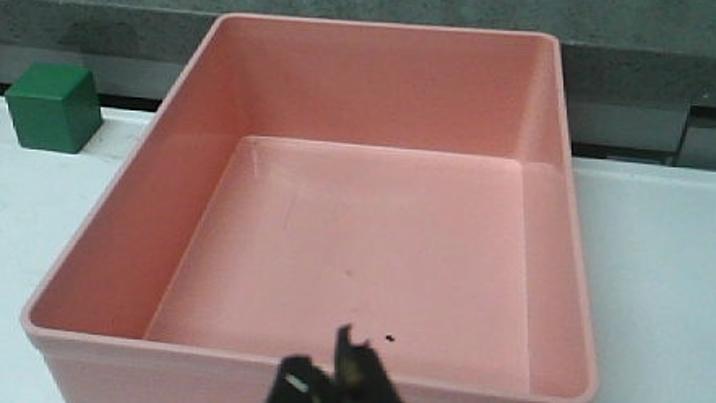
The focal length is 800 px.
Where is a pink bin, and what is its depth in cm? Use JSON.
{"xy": [366, 174], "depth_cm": 58.2}
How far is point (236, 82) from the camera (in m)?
0.593
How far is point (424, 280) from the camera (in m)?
0.496
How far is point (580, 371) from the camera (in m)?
0.325
